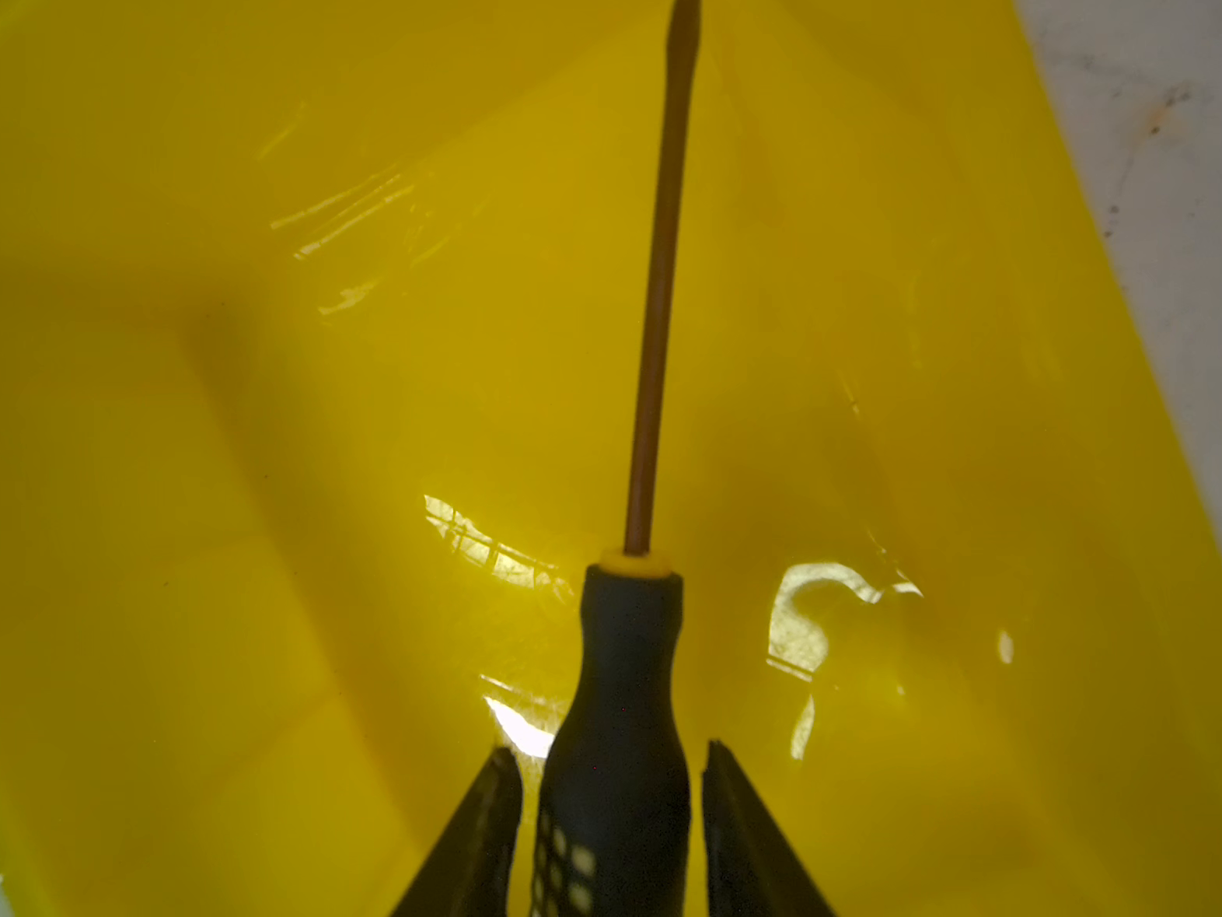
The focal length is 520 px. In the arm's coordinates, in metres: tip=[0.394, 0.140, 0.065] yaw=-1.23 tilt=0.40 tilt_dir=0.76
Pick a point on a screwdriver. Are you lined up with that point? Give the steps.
Screwdriver: at (615, 785)
Where the gripper would land: (604, 767)
Error right in the picture ~ 0.005 m
Error up in the picture ~ 0.011 m (measured parallel to the ground, though from here the point appears below the landing spot)
Picture right, in the arm's axes = (cos(yaw), sin(yaw)) = (cos(-1.23), sin(-1.23)) = (0.334, -0.942)
Picture up, in the arm's axes = (-sin(yaw), cos(yaw)) = (0.942, 0.334)
Move = error right * picture right + error up * picture up = 0.005 * (0.334, -0.942) + 0.011 * (0.942, 0.334) = (0.012, -0.001) m
Target = tip + move = (0.394, 0.140) + (0.012, -0.001) = (0.406, 0.139) m
Length of the move = sqrt(0.012**2 + (-0.001)**2) = 0.012 m
Lined up (within 0.02 m)? 0.012 < 0.02, so yes
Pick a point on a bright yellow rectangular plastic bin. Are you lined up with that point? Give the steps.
Bright yellow rectangular plastic bin: at (262, 228)
Where the gripper would land: (604, 767)
Error right in the picture ~ -0.090 m
Error up in the picture ~ 0.102 m
Picture right, in the arm's axes = (cos(yaw), sin(yaw)) = (cos(-1.23), sin(-1.23)) = (0.334, -0.942)
Picture up, in the arm's axes = (-sin(yaw), cos(yaw)) = (0.942, 0.334)
Move = error right * picture right + error up * picture up = -0.090 * (0.334, -0.942) + 0.102 * (0.942, 0.334) = (0.066, 0.119) m
Target = tip + move = (0.394, 0.140) + (0.066, 0.119) = (0.460, 0.259) m
Length of the move = sqrt(0.066**2 + 0.119**2) = 0.136 m
Lined up (within 0.02 m)? 0.136 >= 0.02, so no
